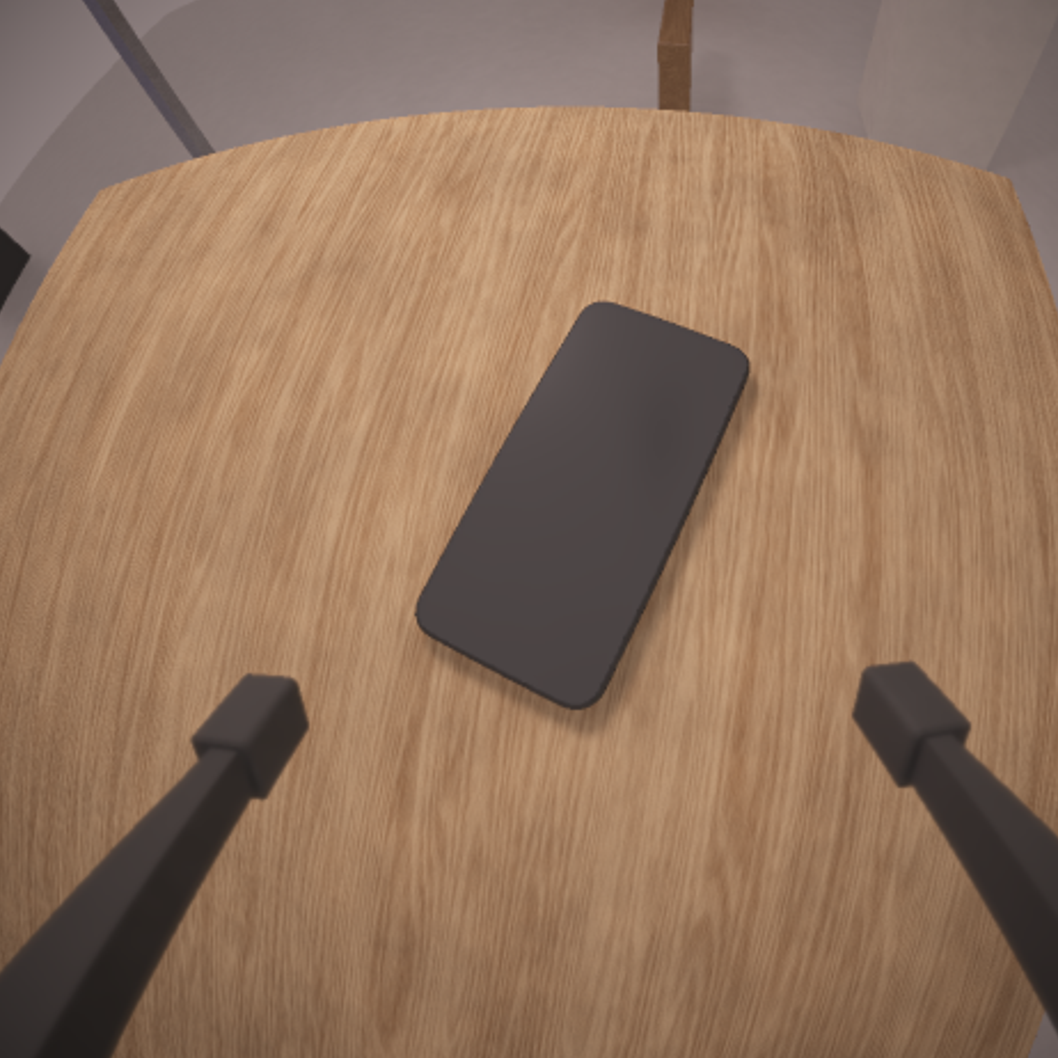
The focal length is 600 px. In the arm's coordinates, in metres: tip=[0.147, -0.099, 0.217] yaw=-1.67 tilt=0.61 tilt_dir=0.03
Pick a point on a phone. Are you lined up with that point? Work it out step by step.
Phone: pixel (585, 502)
Where the gripper would land if lowered straight down: (614, 707)
Offset right in the picture ~ -0.008 m
Offset up in the picture ~ 0.074 m
Picture right, in the arm's axes = (cos(yaw), sin(yaw)) = (cos(-1.67), sin(-1.67)) = (-0.099, -0.995)
Picture up, in the arm's axes = (-sin(yaw), cos(yaw)) = (0.995, -0.099)
Move = offset right * picture right + offset up * picture up = -0.008 * (-0.099, -0.995) + 0.074 * (0.995, -0.099) = (0.074, 0.001) m
New position = tip + move = (0.147, -0.099) + (0.074, 0.001) = (0.221, -0.098) m
Length of the move = sqrt(0.074**2 + 0.001**2) = 0.074 m
Lined up (within 0.02 m)? 0.074 >= 0.02, so no
